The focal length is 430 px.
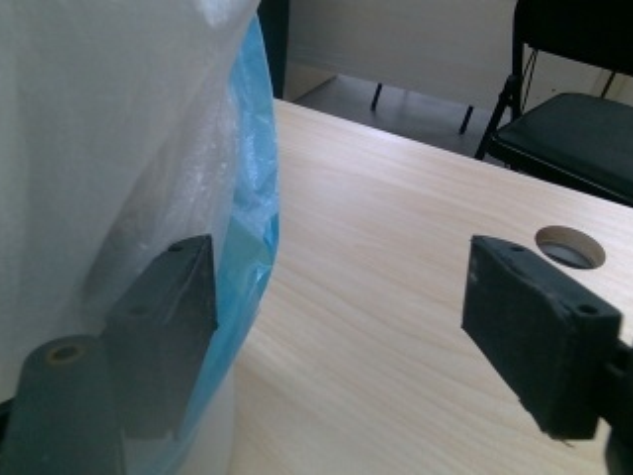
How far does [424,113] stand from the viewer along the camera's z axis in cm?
199.1

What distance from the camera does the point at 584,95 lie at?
3.725 ft

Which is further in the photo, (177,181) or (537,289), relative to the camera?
(177,181)

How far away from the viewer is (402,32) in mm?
1640

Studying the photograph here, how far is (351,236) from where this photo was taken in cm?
34.1

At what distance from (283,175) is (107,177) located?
1.025 ft

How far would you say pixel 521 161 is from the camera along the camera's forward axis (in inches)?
37.72

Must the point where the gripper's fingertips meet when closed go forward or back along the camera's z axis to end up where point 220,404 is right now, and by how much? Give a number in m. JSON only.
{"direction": "forward", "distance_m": 0.120}

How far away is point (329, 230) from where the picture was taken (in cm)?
34.6

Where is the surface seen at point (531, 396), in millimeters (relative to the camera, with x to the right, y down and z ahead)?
(39, 29, 79)

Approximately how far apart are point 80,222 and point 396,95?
2.206m

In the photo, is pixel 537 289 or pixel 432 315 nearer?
pixel 537 289

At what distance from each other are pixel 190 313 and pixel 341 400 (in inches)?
6.97

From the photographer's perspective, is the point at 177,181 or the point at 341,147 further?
the point at 341,147

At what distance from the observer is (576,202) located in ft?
1.256

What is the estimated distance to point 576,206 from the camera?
380 millimetres

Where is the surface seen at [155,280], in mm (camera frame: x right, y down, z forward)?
(-30, 8, 79)

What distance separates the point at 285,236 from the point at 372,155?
15.0 cm

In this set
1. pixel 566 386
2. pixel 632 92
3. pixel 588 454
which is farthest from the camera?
pixel 632 92

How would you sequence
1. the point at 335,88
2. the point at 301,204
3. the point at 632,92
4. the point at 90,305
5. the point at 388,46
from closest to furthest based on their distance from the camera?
1. the point at 90,305
2. the point at 301,204
3. the point at 632,92
4. the point at 388,46
5. the point at 335,88

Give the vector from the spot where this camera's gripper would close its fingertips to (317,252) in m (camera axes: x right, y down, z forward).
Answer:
(-0.004, 0.005, 0.213)

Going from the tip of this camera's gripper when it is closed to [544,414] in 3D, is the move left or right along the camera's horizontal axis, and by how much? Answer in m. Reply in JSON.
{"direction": "right", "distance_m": 0.035}

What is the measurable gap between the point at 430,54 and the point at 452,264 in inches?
59.69

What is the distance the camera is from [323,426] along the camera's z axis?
22.7cm

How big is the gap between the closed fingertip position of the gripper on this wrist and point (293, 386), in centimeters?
15.3

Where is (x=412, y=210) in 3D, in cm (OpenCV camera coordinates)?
(8.1, -2.3, 36.8)
